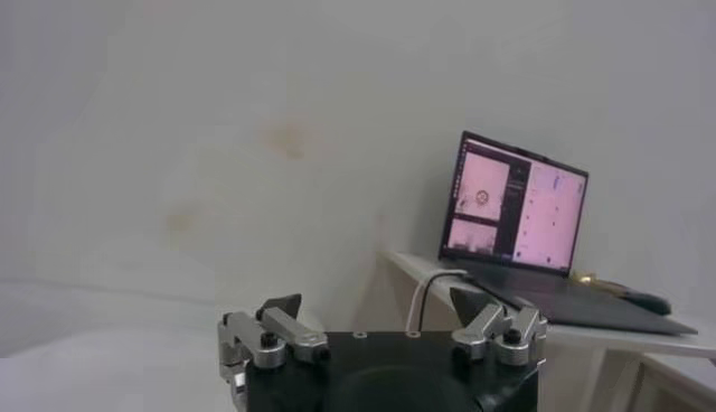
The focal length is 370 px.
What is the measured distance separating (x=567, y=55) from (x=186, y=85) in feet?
2.624

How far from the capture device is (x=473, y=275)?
61.1 cm

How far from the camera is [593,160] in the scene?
0.900m

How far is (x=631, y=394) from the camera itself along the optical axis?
0.984 meters

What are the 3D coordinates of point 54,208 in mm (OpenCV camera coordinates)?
(-485, -2, 579)

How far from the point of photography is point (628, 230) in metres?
0.971

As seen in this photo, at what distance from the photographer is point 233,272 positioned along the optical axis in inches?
26.79

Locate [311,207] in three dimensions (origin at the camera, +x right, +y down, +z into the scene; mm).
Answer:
(-96, -5, 707)

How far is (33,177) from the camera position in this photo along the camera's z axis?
565mm

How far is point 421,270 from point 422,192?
8.08 inches

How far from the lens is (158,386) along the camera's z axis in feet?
1.338

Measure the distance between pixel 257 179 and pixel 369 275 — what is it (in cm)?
29.6

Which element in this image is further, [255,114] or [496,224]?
[496,224]

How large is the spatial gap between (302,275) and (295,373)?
0.593 m

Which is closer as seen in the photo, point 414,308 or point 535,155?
point 414,308

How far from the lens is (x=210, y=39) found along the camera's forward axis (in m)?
0.610

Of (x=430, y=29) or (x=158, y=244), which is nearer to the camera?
(x=158, y=244)
